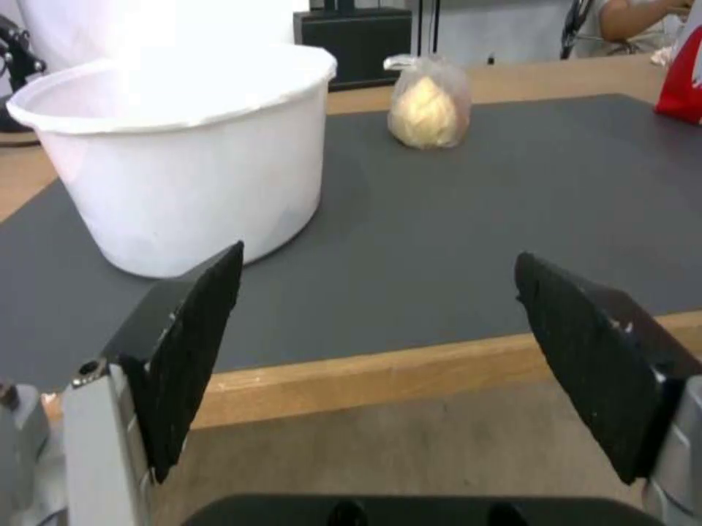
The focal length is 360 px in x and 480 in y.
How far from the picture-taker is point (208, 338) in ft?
0.345

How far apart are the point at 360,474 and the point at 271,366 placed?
90.1 centimetres

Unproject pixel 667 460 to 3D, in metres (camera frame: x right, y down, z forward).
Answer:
(0.068, 0.031, 0.074)

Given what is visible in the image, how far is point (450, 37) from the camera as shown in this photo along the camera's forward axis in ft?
9.116

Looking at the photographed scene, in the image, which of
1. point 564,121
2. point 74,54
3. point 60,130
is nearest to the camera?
point 60,130

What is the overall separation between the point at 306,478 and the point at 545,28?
3.134m

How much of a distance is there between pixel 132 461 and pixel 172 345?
0.024 m

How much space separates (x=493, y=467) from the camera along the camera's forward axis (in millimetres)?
992

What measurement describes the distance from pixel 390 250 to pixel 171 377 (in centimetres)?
20.4

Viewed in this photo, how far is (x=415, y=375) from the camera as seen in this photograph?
206mm

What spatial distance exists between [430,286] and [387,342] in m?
0.052

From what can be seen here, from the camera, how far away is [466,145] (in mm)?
416

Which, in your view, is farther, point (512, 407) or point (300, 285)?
point (512, 407)

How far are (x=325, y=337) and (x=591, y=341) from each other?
0.146 m

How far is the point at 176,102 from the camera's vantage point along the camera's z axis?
0.368 meters

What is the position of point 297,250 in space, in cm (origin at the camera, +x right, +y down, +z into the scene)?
(-3.8, -0.9, 27.6)

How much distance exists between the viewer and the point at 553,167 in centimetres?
36.8

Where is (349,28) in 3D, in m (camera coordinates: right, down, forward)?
(0.005, -0.295, 0.586)

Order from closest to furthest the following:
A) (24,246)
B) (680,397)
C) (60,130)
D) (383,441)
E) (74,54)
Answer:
1. (680,397)
2. (60,130)
3. (24,246)
4. (74,54)
5. (383,441)

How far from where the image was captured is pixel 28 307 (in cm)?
23.8

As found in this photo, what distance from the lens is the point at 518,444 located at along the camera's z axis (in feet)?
3.391

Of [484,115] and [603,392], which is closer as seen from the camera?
[603,392]
